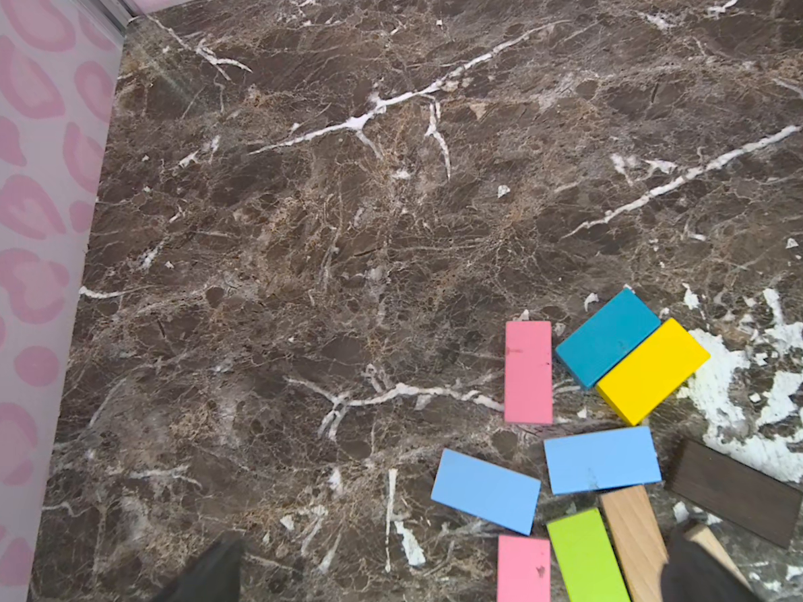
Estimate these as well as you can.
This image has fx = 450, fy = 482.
Prompt: Please, the length of the light blue block at x=607, y=459?
Response: 60mm.

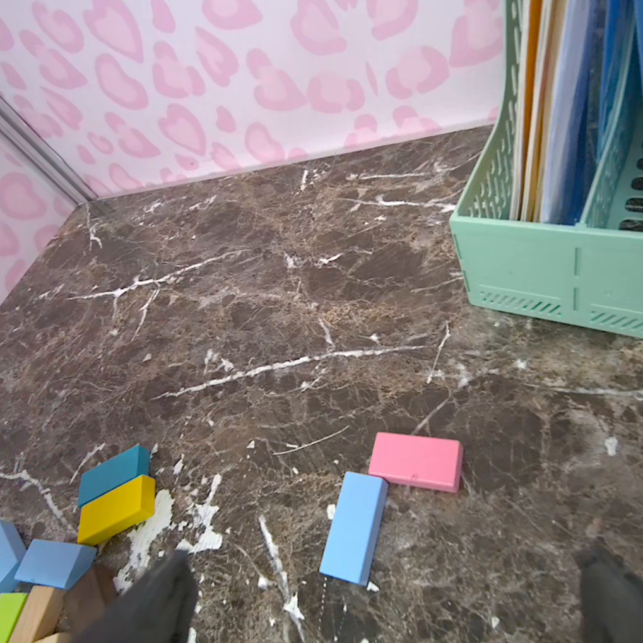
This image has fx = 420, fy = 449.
Prompt: Please, the length of the pink block at x=415, y=461?
Response: 61mm.

